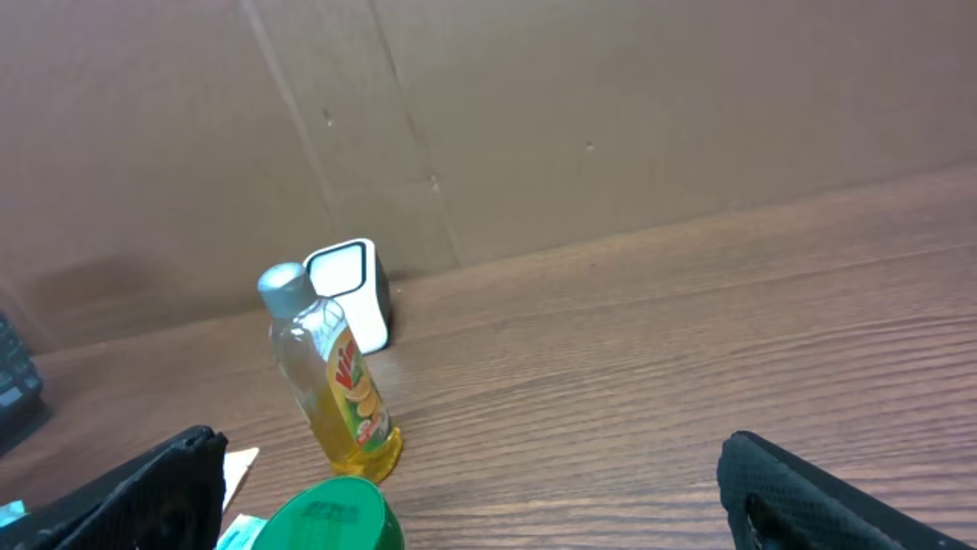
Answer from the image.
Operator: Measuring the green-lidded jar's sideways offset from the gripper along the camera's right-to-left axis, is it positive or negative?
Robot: positive
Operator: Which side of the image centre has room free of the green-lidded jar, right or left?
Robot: right
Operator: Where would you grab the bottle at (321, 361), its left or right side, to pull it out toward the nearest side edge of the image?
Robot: left
